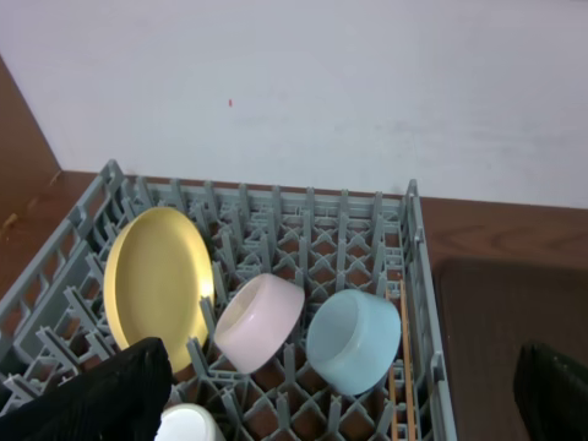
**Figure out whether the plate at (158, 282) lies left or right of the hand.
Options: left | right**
left

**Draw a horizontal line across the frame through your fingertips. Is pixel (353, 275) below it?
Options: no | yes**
no

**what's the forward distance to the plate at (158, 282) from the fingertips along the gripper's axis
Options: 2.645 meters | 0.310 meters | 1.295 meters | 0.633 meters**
0.310 meters

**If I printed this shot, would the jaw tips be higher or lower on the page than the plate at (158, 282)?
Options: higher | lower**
lower

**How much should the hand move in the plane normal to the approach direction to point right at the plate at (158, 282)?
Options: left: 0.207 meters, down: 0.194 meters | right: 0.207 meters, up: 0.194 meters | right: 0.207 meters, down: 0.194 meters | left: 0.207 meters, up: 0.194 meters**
left: 0.207 meters, down: 0.194 meters

